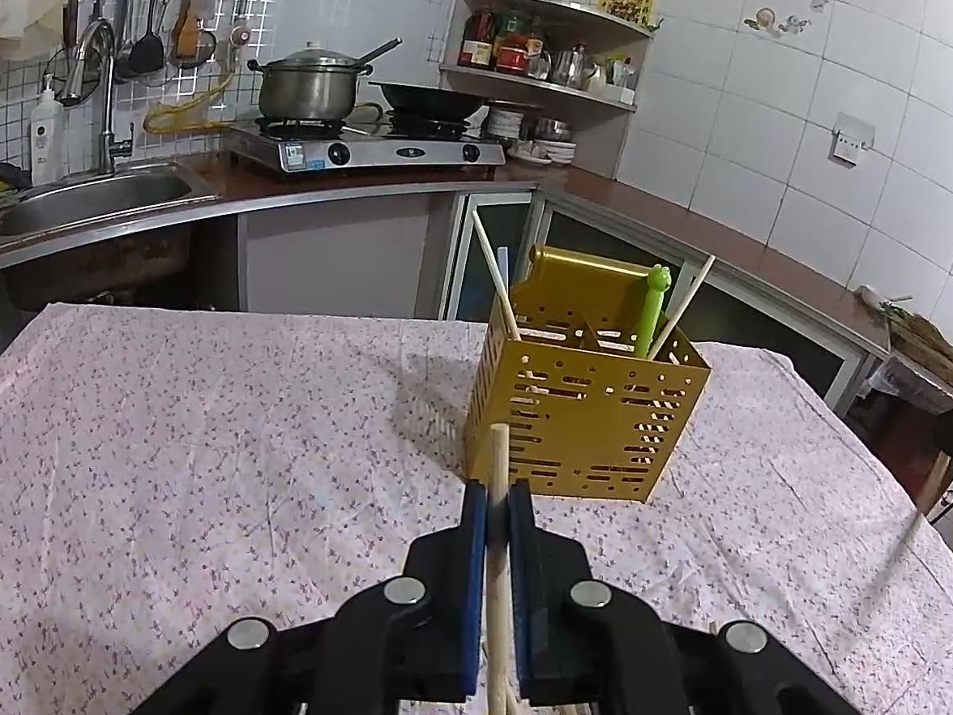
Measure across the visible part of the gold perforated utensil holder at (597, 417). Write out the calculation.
Actual size ≈ 18.6 cm
Edges: (566, 495), (617, 260)
Apparent size = √((617 − 566)² + (495 − 260)²) = 240 px
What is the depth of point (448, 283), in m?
1.399
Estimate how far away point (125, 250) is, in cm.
74.1
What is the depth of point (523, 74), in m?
1.564
